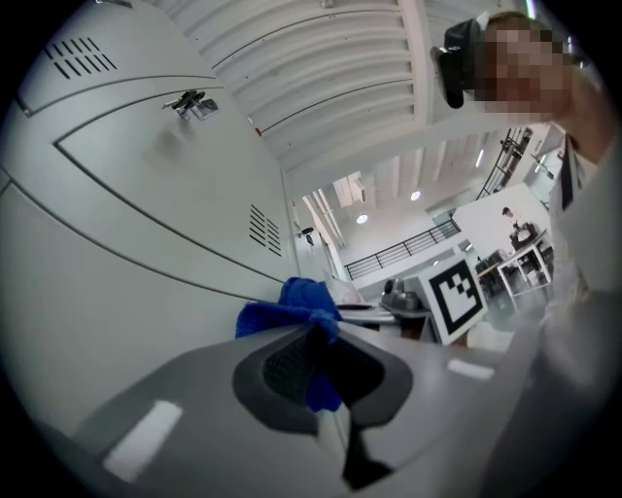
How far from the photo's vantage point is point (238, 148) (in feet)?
0.677

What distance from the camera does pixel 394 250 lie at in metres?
5.901

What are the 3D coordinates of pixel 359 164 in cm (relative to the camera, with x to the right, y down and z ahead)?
(46.9, -87.1, 136.1)

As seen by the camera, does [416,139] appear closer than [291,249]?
No

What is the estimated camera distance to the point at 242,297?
0.113 m

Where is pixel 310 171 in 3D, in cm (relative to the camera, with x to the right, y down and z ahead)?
(-3.3, -79.7, 140.8)

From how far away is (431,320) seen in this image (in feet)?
0.295

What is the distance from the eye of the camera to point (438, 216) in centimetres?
521.7

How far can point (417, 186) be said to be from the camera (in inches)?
195.39

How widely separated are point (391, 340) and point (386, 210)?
707.0 centimetres

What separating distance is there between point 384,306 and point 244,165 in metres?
0.286

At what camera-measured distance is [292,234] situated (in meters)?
0.294

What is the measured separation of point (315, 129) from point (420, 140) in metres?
1.121

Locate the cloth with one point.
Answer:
(307, 296)

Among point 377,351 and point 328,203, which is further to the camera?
point 328,203

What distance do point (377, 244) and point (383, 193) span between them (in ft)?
7.286

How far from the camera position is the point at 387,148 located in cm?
123.0

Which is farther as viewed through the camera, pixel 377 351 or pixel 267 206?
pixel 267 206
